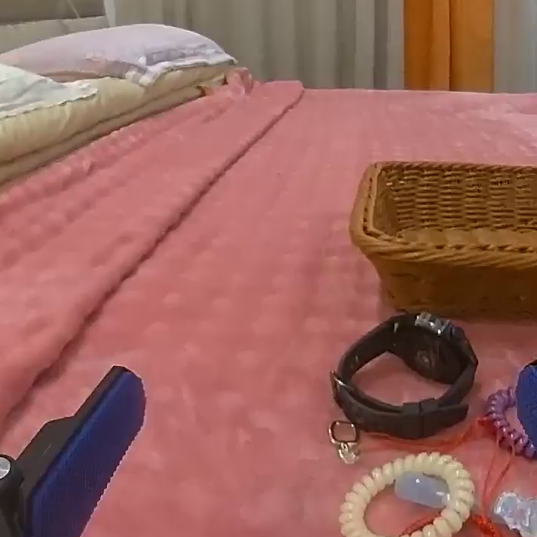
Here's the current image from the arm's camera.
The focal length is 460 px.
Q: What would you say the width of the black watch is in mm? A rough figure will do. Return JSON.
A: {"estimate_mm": 70}
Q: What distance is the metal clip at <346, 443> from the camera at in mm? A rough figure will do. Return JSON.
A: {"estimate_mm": 202}
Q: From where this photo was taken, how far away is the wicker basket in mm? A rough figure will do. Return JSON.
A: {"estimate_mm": 251}
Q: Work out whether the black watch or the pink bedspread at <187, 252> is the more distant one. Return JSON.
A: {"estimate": "pink bedspread"}
